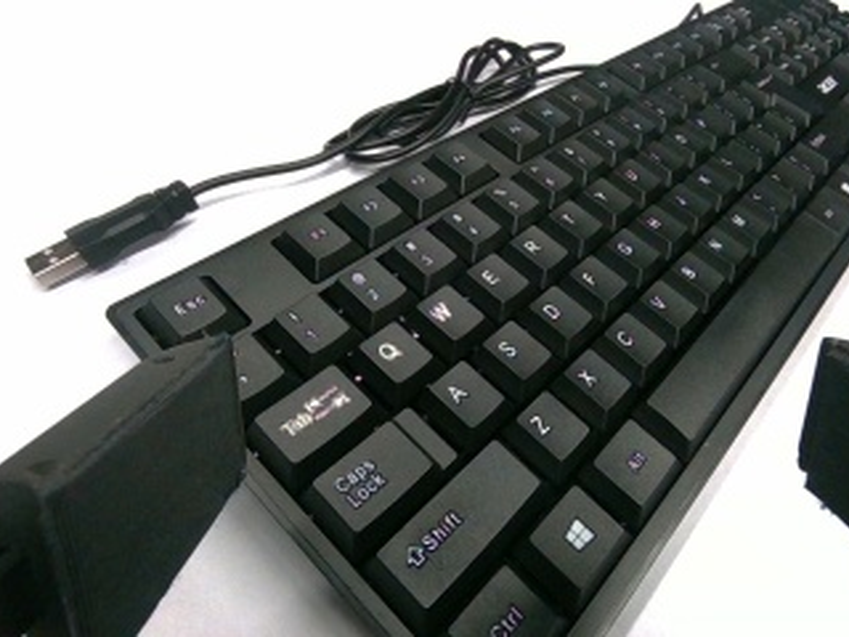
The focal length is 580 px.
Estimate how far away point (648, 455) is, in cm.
13.6
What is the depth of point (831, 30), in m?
0.327
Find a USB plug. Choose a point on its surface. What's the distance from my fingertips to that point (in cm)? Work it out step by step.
Where the fingertips would meet: at (518, 356), depth: about 11.4 cm
USB plug: at (91, 245), depth: about 15.7 cm
Ahead = object depth - fingertip depth = 15.7 - 11.4 = 4.3 cm
Right of the fingertips: about -11.3 cm
Down from the fingertips: about -2.8 cm
Straight-line distance = sqrt(ahead^2 + right^2 + down^2) = sqrt(4.3^2 + (-11.3)^2 + (-2.8)^2) = 12.4 cm
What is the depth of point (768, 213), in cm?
20.4
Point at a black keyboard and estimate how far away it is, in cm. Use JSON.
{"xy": [513, 322], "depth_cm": 15.2}
